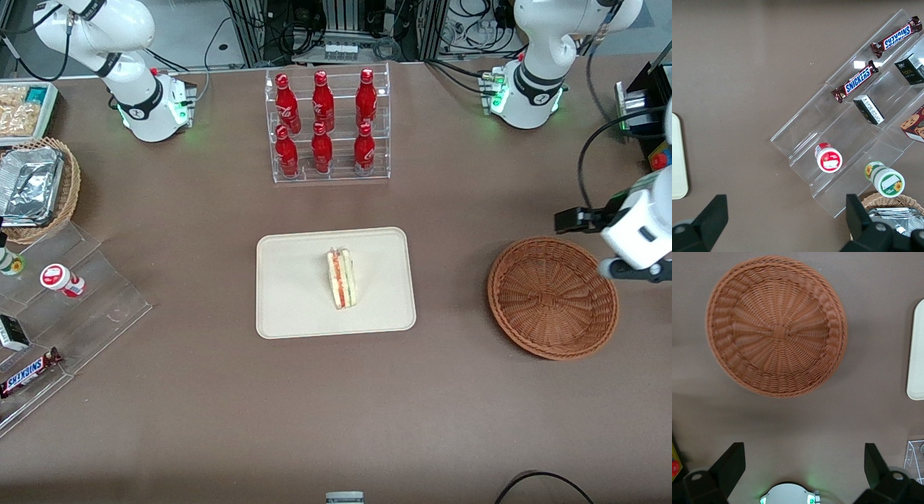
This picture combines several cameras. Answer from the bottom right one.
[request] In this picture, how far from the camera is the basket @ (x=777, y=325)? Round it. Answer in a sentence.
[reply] The camera is separated from the basket @ (x=777, y=325) by 0.46 metres.
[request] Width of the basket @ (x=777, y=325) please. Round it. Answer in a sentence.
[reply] The real-world width of the basket @ (x=777, y=325) is close to 0.29 metres.
